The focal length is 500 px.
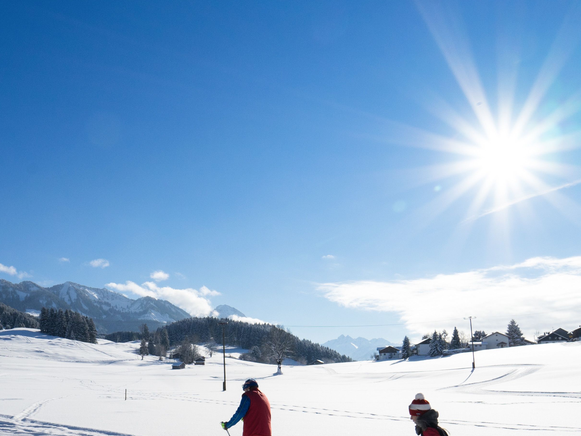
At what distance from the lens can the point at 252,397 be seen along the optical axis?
7332mm

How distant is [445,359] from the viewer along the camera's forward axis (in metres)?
63.7

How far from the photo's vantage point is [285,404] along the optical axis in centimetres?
2155

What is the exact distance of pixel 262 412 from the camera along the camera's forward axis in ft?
23.4

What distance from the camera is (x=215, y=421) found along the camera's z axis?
49.3 ft

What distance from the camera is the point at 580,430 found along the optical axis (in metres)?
14.6

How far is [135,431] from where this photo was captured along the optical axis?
476 inches
